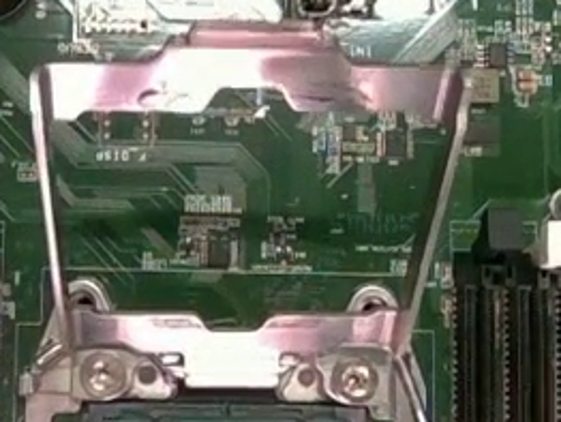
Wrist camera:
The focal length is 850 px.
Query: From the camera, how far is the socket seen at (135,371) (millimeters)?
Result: 156
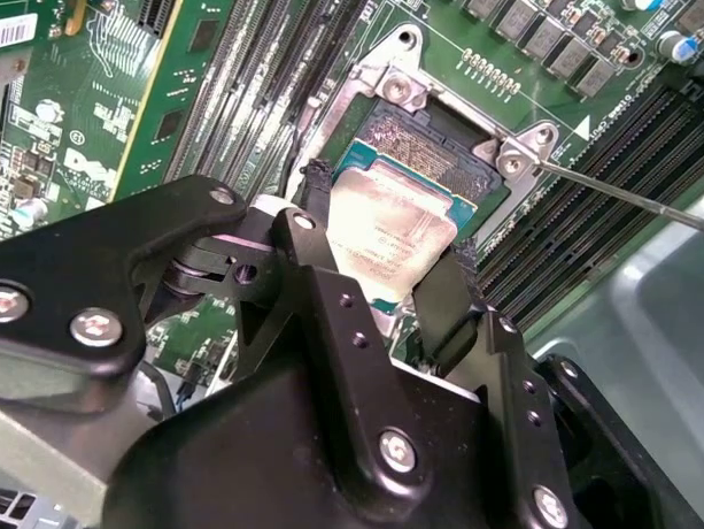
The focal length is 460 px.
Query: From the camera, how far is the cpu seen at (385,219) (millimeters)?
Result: 143
